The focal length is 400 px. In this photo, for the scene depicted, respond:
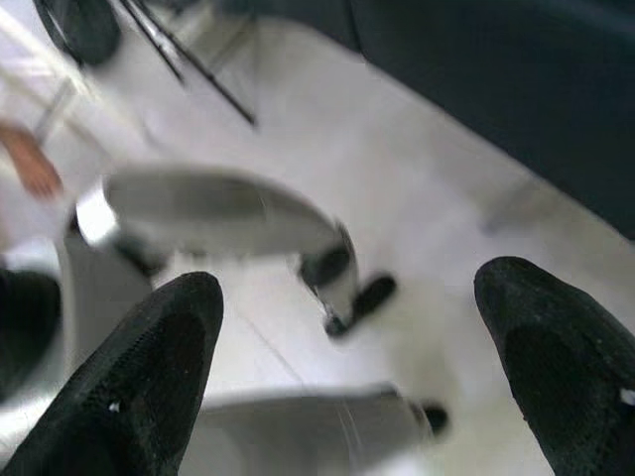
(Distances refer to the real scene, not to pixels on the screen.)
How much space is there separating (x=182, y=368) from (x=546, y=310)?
69mm

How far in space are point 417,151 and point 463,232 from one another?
0.742ft

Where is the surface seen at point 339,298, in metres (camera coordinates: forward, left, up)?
(0.653, -0.034, -0.106)

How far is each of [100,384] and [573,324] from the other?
0.076 metres

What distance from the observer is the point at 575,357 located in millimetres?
64

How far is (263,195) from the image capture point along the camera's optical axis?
1.305ft

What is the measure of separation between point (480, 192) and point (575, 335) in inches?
33.19

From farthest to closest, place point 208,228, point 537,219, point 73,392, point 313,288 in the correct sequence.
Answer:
point 537,219
point 313,288
point 208,228
point 73,392

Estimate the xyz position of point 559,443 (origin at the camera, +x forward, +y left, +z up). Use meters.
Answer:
(0.070, -0.042, -0.037)

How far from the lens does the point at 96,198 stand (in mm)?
294

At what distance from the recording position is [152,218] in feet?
1.007

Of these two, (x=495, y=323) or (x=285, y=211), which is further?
(x=285, y=211)

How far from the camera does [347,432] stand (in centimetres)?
32.1

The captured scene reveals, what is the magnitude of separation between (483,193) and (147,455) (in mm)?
873

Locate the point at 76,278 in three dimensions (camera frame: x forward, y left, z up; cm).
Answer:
(25.0, 15.1, -2.8)

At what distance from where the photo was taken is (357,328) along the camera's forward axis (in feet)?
2.788

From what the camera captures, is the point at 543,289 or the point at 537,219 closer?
the point at 543,289

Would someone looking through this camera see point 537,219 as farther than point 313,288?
Yes

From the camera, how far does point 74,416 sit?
0.058 meters

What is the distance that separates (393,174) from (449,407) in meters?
0.501

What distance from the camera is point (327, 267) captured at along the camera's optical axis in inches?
21.25

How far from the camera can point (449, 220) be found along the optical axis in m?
0.848

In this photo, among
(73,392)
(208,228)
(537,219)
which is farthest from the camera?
(537,219)
